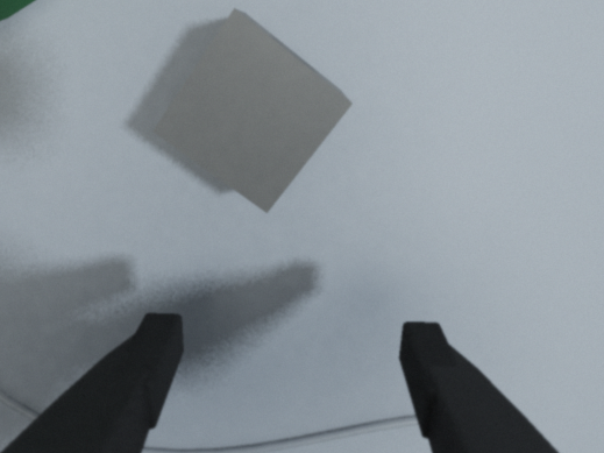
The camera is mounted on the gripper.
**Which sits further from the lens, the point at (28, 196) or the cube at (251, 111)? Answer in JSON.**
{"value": "point at (28, 196)"}

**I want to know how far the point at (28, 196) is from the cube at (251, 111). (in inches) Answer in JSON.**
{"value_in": 3.3}

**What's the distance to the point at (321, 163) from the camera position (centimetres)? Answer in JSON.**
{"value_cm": 16.1}

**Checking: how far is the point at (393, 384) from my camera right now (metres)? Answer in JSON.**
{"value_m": 0.188}

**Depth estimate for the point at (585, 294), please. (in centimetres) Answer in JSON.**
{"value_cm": 17.8}

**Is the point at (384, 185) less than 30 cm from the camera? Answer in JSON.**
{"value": true}

